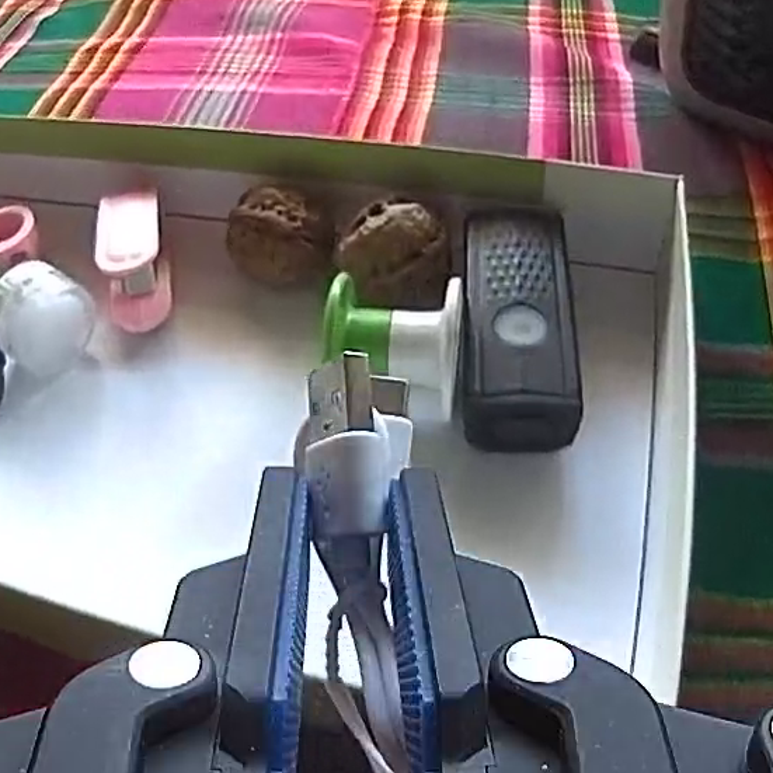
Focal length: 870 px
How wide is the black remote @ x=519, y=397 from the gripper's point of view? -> 1.0 in
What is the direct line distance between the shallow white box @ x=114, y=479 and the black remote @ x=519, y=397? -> 3.9 in
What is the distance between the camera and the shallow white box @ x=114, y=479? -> 7.9 in
